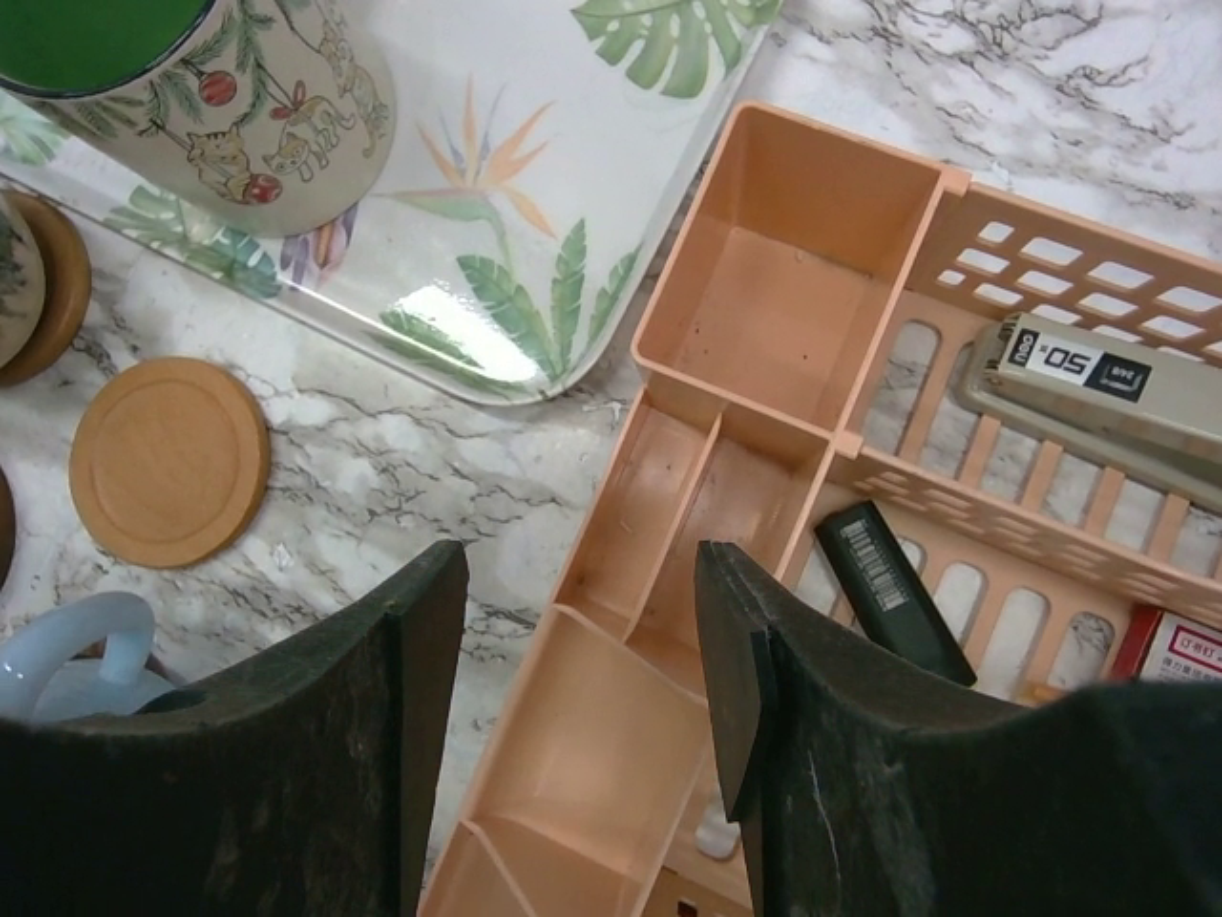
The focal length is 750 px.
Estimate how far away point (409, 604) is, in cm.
10.6
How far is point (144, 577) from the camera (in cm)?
31.9
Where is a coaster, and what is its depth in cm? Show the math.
Pixel: (172, 449)
Edge pixels: (168, 358), (168, 566)
Apparent size = 566 − 358 = 208 px
Real size ≈ 8.8 cm
Depth = focal length × real size ÷ apparent size = 750 × 8.8 ÷ 208 = 31.7 cm
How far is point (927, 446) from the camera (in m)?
0.29
